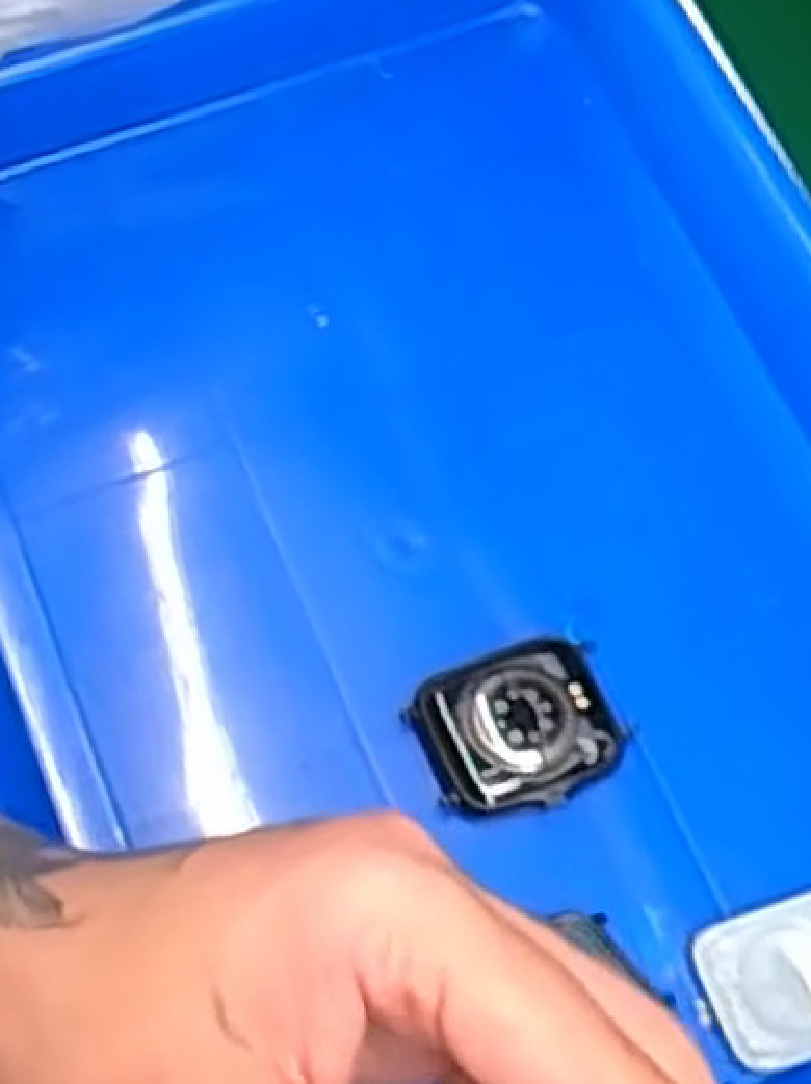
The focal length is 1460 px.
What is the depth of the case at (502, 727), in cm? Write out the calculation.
Opposite edges: (429, 768), (601, 689)
Real size ≈ 4.5 cm
Size in pixels = sqrt((601 - 429)^2 + (768 - 689)^2) = 189 px
Distance from the camera = focal length * real size / size in pixels = 1460 * 4.5 / 189 = 34.8 cm
